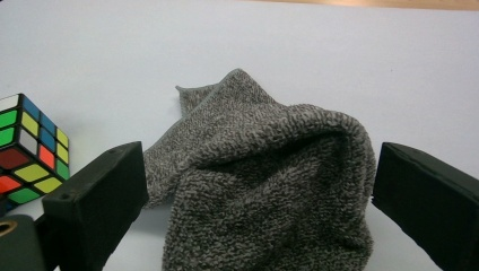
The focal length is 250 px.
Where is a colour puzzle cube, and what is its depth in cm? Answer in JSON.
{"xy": [34, 141], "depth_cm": 17.7}
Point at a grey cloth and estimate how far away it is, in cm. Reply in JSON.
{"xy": [260, 165], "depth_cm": 12.5}
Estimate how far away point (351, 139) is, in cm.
10.2
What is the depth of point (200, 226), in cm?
11.7
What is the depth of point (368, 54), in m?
0.272
